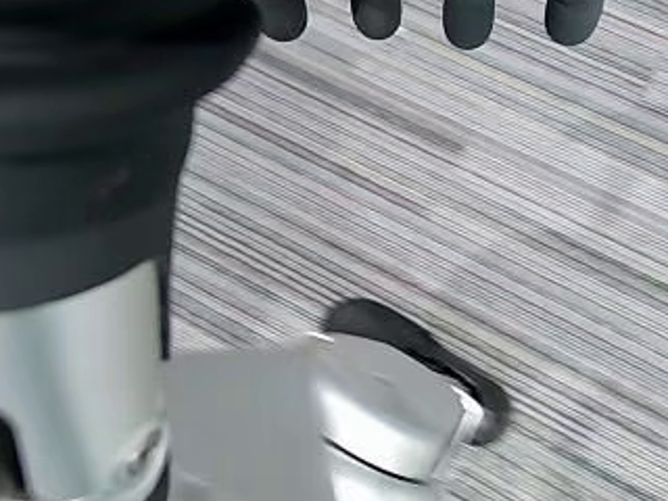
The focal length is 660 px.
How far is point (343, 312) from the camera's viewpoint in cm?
59.8

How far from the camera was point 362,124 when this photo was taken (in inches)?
23.86

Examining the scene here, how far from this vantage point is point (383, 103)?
0.603 meters

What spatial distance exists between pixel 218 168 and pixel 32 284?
0.574m

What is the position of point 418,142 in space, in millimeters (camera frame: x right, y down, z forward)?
(78, -99, 593)

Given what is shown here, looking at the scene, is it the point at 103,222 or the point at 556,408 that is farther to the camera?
the point at 556,408

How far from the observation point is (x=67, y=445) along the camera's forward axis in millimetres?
85

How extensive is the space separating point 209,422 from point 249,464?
0.020 m

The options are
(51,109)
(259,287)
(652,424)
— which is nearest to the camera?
(51,109)

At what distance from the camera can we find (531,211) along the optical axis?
0.567 m

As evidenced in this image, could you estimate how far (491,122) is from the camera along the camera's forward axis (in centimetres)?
57.9

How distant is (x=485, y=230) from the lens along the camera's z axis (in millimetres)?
575

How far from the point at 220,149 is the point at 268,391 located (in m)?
0.392

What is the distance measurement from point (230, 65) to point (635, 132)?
0.559 meters

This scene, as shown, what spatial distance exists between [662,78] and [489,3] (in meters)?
0.478

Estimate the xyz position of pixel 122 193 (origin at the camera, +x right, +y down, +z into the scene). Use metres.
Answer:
(-0.022, -0.006, 0.071)

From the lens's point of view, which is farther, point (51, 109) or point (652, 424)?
point (652, 424)

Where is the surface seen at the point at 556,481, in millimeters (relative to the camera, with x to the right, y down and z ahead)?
(186, 191, 552)

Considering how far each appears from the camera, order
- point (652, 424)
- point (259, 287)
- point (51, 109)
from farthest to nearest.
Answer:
point (259, 287) → point (652, 424) → point (51, 109)

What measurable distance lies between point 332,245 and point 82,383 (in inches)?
20.69

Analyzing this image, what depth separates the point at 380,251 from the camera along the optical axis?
0.596m

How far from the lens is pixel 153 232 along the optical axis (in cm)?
7.8
